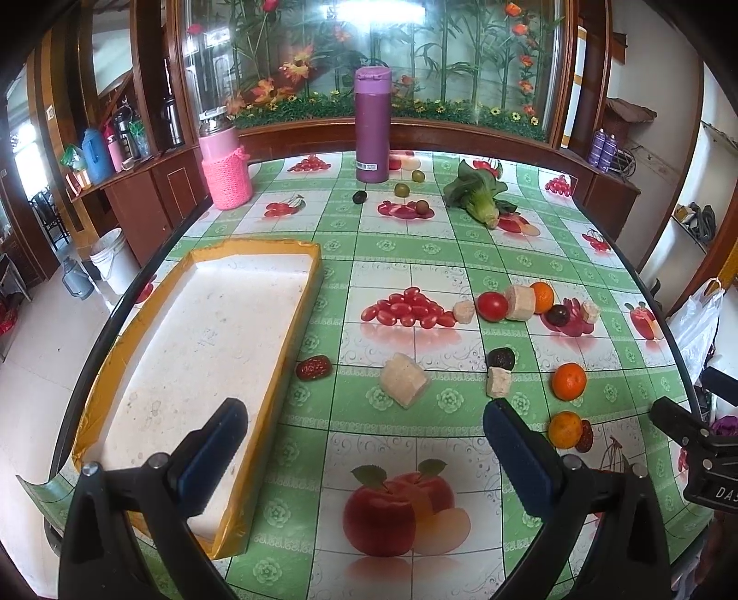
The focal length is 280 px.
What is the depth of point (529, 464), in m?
0.068
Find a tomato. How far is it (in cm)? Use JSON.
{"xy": [490, 303], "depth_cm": 25.6}
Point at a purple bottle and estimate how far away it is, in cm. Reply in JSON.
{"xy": [372, 82], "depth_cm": 33.5}
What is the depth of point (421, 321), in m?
0.272
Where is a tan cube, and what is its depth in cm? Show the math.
Location: (403, 380)
Edges: (388, 395), (416, 364)
Apparent size = sqrt((416 - 388)^2 + (395 - 364)^2) = 42 px
Real size ≈ 3.2 cm
Depth = focal length * real size / apparent size = 280 * 3.2 / 42 = 21.3 cm
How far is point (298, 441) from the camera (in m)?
0.197
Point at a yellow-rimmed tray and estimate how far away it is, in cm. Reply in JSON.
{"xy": [221, 330], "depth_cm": 26.4}
